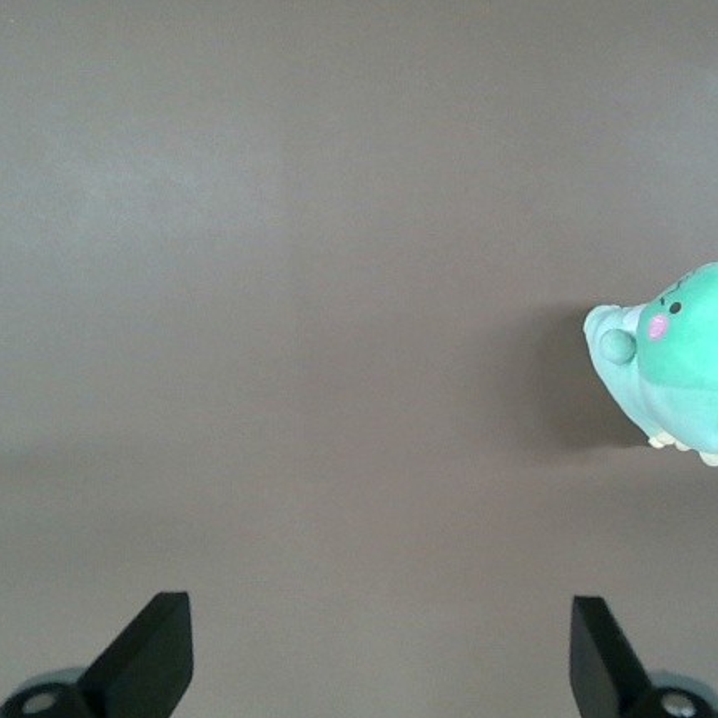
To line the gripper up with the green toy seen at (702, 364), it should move 182 millimeters to the right and 39 millimeters up.
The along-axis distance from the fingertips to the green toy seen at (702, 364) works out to 241 millimeters.
